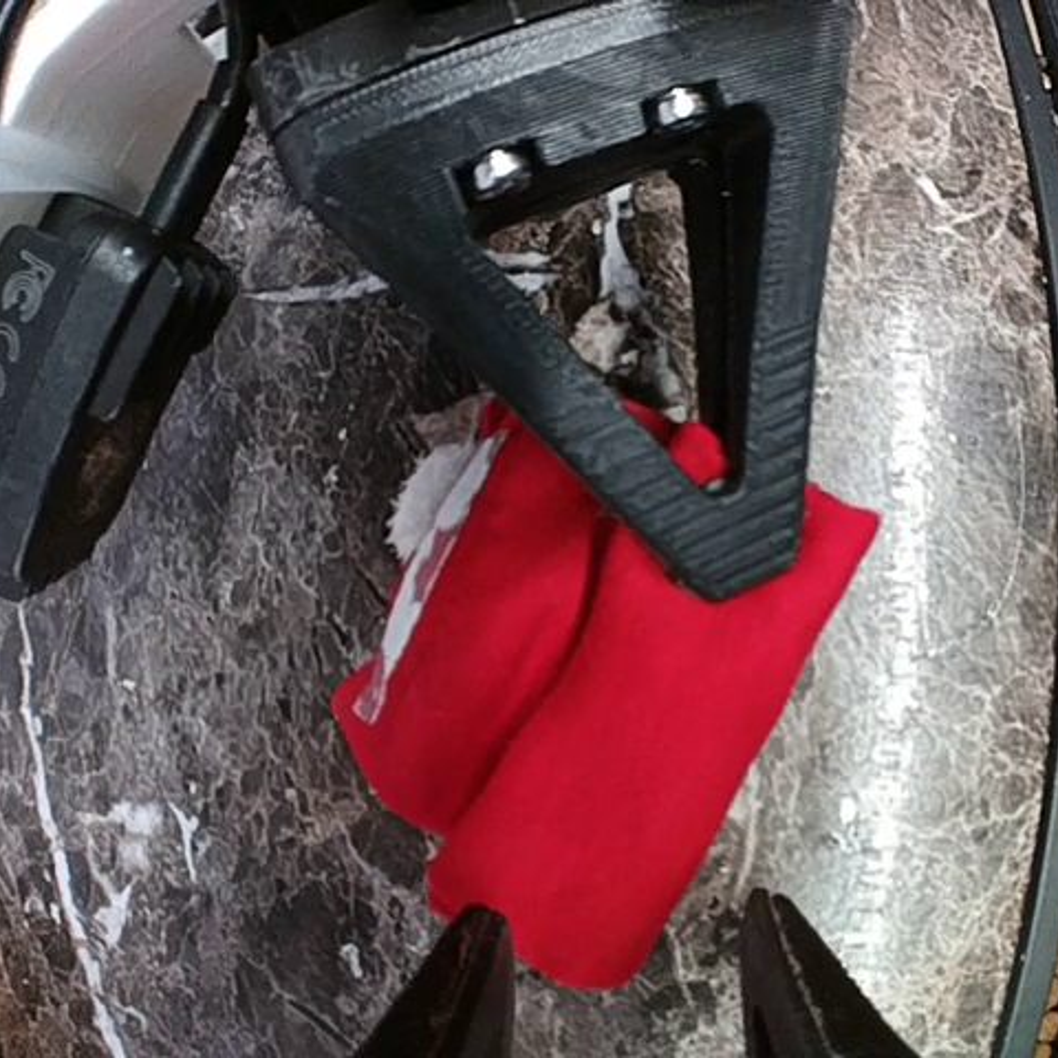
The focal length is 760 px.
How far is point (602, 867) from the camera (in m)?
0.104
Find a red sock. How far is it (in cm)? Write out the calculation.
Location: (587, 836)
Edge pixels: (567, 668), (747, 765)
Span in pixels = sqrt((747 - 567)^2 + (765 - 668)^2) = 204 px
Real span ≈ 3.0 cm
Distance from the camera = focal length * real span / span in pixels = 760 * 3.0 / 204 = 11.2 cm
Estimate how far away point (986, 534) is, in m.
0.137
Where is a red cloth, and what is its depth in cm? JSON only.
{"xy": [580, 710], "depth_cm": 10.8}
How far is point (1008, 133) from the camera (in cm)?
15.0
